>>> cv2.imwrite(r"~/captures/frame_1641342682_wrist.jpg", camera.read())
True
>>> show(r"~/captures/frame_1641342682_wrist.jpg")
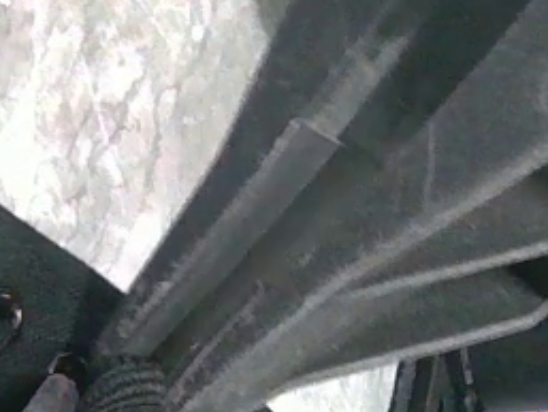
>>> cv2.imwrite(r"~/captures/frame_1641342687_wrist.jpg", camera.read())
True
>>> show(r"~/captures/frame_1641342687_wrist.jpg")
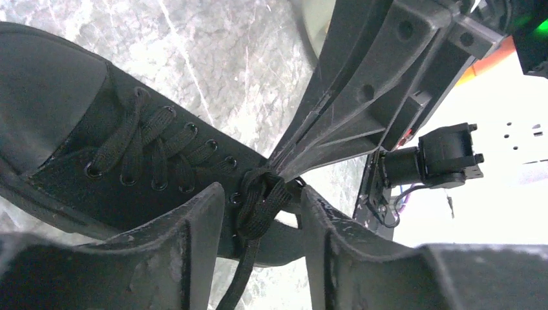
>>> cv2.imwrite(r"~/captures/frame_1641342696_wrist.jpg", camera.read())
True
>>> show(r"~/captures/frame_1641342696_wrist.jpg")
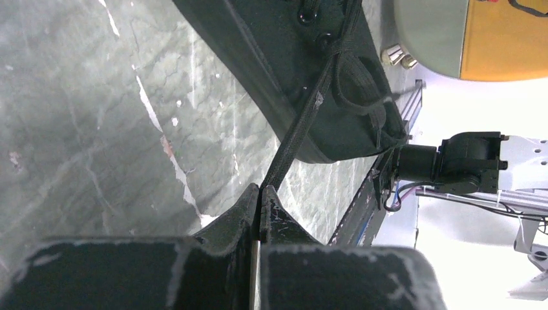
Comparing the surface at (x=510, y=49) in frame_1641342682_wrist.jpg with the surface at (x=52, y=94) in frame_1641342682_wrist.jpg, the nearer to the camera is the surface at (x=510, y=49) in frame_1641342682_wrist.jpg.
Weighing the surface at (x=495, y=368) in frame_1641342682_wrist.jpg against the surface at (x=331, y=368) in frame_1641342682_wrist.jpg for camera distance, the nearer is the surface at (x=331, y=368) in frame_1641342682_wrist.jpg.
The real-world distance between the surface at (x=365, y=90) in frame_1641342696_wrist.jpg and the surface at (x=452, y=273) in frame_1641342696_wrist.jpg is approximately 1.03 m.
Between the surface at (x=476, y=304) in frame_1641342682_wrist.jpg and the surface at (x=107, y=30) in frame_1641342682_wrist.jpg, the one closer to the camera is the surface at (x=476, y=304) in frame_1641342682_wrist.jpg.
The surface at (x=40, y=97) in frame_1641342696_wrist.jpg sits 0.09 m from the camera.
